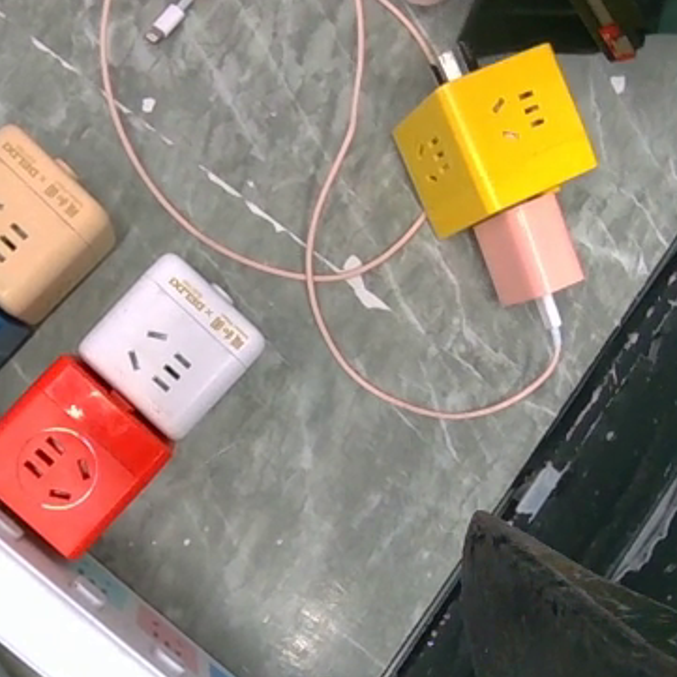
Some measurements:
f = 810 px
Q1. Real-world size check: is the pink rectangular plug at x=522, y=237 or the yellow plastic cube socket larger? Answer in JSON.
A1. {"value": "yellow plastic cube socket"}

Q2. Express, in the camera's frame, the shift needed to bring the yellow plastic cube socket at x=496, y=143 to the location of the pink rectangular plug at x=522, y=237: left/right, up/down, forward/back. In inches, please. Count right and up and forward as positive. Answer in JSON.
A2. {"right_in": 0.6, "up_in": -1.4, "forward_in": 0.6}

